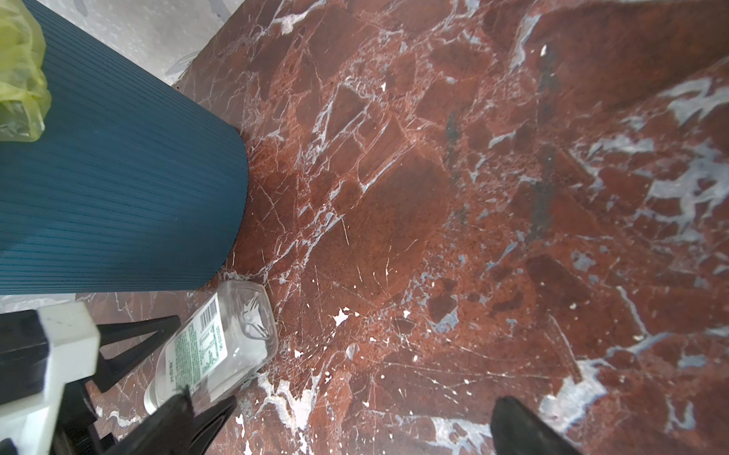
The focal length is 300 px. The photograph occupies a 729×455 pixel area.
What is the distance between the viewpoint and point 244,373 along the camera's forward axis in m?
0.23

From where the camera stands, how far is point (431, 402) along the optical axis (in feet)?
0.57

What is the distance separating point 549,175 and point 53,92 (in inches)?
11.59

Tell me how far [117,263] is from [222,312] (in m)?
0.10

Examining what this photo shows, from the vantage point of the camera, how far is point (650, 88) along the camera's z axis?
0.497 feet

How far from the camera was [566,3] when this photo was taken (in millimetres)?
178

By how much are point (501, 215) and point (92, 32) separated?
1.976 feet

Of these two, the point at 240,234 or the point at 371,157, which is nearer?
the point at 371,157

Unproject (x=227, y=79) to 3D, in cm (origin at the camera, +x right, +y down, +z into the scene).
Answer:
(-17.7, -17.7, 38.0)

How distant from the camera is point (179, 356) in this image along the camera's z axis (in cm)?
25.3

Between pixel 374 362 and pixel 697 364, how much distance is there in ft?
0.47

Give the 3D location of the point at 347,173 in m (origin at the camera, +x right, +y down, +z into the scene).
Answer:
(-0.015, -0.039, 0.240)

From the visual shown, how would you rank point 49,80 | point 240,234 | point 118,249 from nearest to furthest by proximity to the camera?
point 49,80 < point 118,249 < point 240,234

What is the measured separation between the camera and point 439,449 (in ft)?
0.54

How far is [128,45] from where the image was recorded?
0.45 metres

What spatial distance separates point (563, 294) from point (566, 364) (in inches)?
1.19

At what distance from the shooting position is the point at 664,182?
5.60 inches

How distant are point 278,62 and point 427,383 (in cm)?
31.6

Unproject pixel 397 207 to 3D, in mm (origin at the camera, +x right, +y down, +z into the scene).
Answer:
(22, -12, 210)

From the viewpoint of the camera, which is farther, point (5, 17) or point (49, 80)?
point (49, 80)

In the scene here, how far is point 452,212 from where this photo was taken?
189 mm

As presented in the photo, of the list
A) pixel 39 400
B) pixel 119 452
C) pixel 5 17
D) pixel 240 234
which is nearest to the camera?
pixel 119 452

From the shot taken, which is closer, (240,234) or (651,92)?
(651,92)
